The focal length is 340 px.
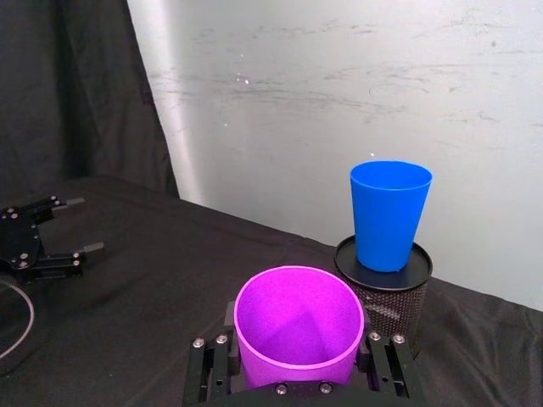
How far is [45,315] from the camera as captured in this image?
1.292 feet

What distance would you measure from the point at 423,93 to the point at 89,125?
75.3cm

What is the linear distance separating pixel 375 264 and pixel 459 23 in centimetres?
46.9

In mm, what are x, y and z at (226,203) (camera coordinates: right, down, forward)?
(-138, -3, 1036)

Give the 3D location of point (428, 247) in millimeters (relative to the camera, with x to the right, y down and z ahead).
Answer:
(339, 93, 718)

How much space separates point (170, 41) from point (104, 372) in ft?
2.704

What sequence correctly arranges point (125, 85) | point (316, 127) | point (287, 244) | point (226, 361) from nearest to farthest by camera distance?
1. point (226, 361)
2. point (287, 244)
3. point (316, 127)
4. point (125, 85)

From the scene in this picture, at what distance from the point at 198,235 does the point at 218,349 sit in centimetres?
41.2

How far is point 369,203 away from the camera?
0.255 m

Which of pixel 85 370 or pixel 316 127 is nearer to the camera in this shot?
pixel 85 370

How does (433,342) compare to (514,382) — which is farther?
(433,342)

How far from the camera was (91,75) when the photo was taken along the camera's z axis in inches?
31.00

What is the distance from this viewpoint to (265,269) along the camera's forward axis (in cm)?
44.7

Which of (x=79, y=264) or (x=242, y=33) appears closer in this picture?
(x=79, y=264)

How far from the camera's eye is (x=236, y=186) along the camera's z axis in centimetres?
97.5

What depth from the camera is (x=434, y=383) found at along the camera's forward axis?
0.957 ft

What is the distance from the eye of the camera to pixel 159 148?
933mm

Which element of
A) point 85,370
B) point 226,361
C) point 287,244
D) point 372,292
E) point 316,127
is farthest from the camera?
point 316,127

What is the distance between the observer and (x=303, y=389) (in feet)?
0.338

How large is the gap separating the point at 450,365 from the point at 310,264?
0.195 m

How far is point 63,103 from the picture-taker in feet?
2.468

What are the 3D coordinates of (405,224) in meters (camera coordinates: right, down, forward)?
(0.104, 0.016, 0.256)

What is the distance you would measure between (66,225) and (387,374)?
0.618 metres
